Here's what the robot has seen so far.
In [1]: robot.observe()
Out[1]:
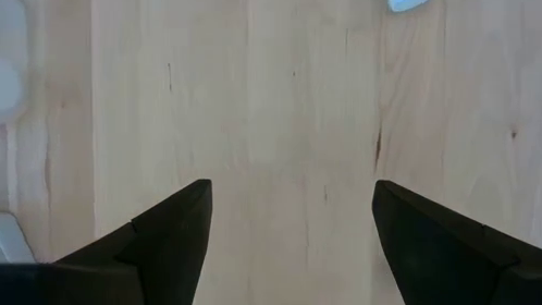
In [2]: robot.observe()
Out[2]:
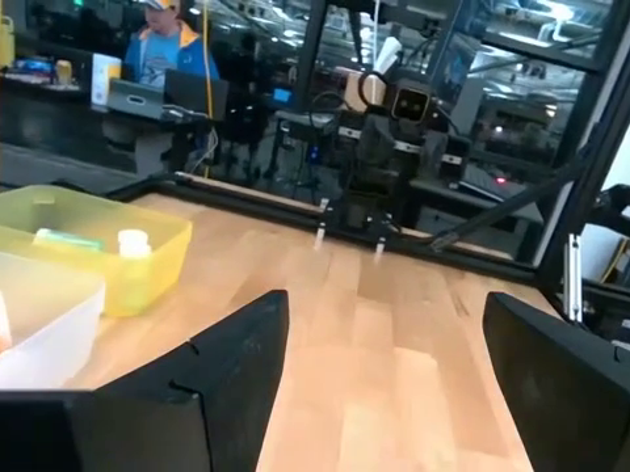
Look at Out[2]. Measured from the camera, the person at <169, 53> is 2387mm away.
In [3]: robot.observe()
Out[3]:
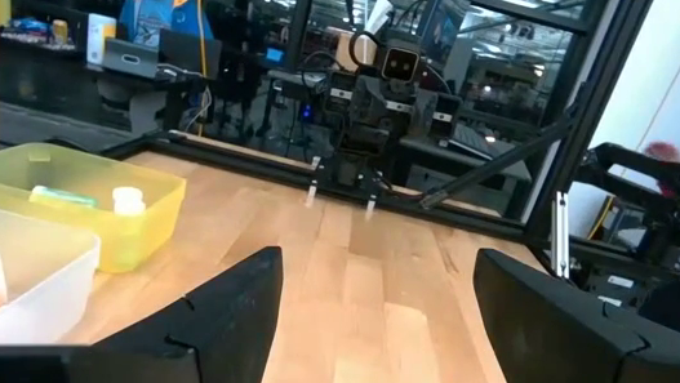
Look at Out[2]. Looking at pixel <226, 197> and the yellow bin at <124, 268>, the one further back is pixel <226, 197>.
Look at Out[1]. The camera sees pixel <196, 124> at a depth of 283mm.
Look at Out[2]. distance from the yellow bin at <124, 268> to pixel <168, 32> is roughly 2361mm
